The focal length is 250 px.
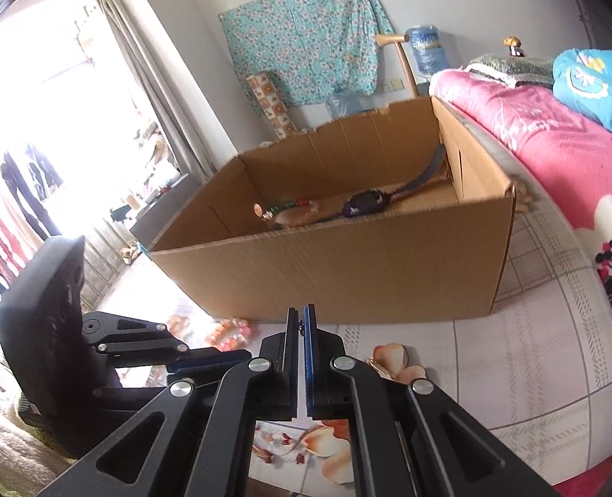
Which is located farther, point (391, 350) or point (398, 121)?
point (398, 121)

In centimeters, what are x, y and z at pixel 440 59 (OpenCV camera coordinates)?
(93.5, -130.6, 119.6)

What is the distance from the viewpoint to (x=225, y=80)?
1.628 meters

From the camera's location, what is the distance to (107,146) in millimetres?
1767

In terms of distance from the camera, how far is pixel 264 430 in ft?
0.526

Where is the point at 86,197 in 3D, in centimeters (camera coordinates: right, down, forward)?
(-203.6, -49.5, 166.0)

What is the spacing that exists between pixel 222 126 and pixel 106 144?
53.35 inches

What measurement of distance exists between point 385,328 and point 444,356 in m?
0.055

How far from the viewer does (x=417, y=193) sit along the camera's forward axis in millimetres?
289

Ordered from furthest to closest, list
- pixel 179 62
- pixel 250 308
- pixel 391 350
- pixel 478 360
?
pixel 179 62 → pixel 250 308 → pixel 391 350 → pixel 478 360

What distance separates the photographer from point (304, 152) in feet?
1.082

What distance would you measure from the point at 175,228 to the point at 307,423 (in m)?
0.234

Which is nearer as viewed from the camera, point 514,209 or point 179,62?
point 514,209

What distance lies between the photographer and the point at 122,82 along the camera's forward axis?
1.567 metres

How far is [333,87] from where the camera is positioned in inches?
68.23

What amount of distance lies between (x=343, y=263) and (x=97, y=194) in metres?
2.623

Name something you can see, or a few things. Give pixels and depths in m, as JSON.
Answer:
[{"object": "cardboard box", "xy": [343, 270], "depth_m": 0.150}]

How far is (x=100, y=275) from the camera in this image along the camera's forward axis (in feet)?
5.889
